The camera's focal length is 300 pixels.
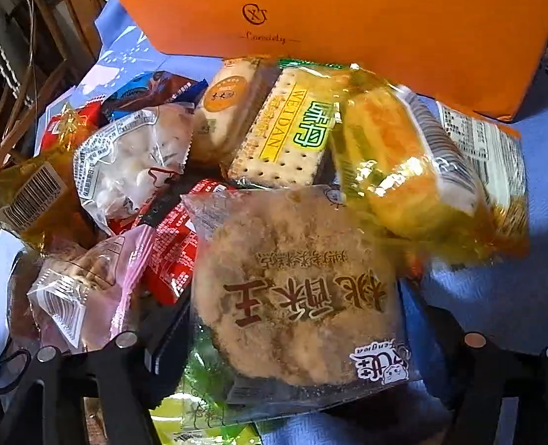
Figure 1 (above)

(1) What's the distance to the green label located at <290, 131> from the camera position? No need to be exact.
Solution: 0.16 m
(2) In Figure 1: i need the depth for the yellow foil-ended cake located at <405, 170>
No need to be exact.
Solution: 0.10 m
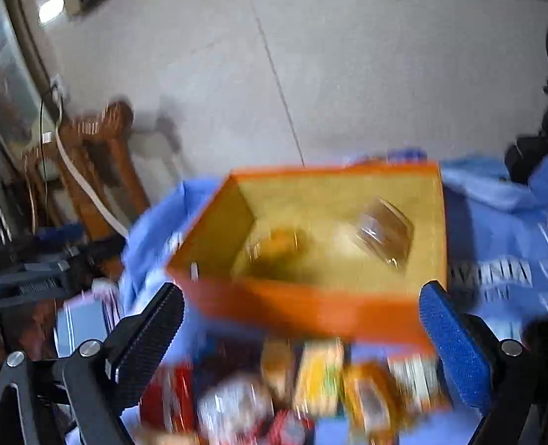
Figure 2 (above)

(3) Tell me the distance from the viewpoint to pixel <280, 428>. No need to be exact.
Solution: 0.27 m
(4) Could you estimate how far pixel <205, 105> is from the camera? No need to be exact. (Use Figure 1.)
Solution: 0.19 m
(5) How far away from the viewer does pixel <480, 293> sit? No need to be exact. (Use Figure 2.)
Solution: 0.32 m
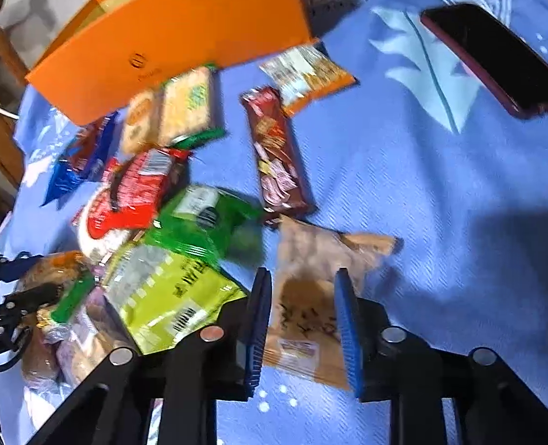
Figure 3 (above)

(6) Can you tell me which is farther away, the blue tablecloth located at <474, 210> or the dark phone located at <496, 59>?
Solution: the dark phone
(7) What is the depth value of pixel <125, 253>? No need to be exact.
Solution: 0.21 m
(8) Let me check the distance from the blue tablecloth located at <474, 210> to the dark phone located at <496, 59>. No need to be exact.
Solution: 0.14 m
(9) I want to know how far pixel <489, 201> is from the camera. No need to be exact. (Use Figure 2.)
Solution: 0.39 m
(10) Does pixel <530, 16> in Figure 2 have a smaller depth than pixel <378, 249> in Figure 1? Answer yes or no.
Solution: no
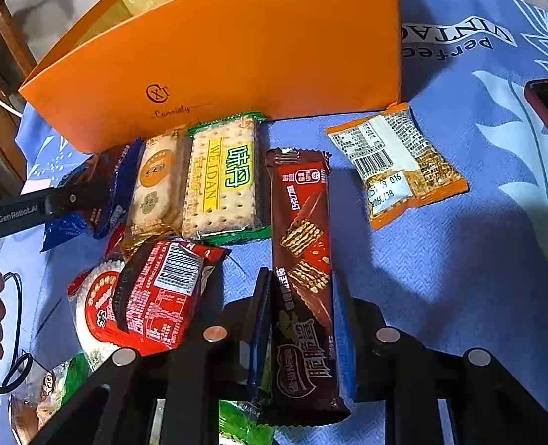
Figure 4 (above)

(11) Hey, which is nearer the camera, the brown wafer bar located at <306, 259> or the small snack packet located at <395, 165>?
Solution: the brown wafer bar
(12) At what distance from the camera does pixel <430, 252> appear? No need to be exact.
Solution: 0.15 m
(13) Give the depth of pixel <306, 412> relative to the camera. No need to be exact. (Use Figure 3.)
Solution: 0.14 m
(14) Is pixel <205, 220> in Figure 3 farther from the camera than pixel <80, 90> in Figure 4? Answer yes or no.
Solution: no
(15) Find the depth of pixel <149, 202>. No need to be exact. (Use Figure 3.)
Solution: 0.20 m
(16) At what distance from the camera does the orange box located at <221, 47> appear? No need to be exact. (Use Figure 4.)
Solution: 0.16 m
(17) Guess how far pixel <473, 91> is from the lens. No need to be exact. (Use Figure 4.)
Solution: 0.17 m
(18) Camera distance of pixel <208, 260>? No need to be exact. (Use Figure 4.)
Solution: 0.18 m
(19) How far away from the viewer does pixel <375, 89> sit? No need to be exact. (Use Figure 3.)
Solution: 0.20 m
